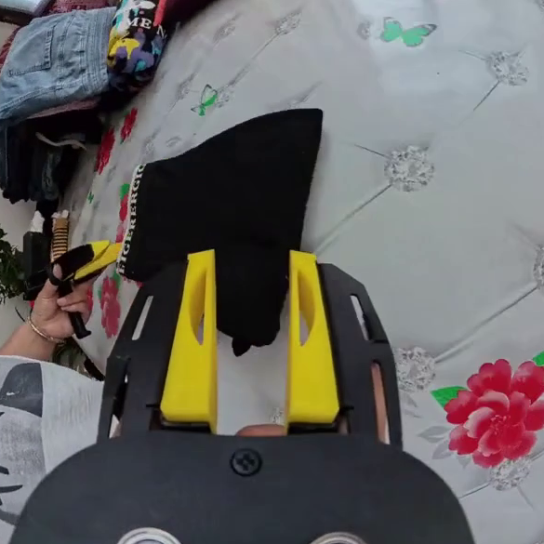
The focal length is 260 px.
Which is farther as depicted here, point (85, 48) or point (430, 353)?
point (85, 48)

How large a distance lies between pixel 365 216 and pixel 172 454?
0.19 m

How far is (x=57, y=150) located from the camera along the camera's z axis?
695 mm

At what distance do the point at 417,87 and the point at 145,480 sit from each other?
0.883 feet

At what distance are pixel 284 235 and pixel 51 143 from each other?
92.9 centimetres

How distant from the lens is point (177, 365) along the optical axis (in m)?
0.07

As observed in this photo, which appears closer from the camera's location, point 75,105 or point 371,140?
point 371,140

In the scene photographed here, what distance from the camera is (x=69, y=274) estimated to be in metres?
0.29

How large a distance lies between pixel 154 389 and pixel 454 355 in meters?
0.19

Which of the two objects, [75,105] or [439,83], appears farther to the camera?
[75,105]

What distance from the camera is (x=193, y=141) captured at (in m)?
0.33

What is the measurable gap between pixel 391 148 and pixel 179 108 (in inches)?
13.69

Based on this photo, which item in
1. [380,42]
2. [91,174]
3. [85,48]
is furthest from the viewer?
[91,174]

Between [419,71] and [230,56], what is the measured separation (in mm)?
263

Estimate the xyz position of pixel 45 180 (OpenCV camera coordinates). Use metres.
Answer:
(-0.961, -0.388, 0.797)

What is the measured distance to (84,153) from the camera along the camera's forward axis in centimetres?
75.2

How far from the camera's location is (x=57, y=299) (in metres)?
0.31

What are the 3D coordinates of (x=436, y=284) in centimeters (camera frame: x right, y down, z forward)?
(11.5, 0.9, 16.4)

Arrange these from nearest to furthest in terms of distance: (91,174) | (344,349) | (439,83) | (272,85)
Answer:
1. (344,349)
2. (439,83)
3. (272,85)
4. (91,174)

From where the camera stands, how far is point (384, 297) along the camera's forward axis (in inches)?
7.31

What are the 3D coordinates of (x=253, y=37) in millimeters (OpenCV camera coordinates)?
(-13, -314, 265)

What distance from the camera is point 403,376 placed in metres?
0.17

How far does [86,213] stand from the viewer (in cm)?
66.5
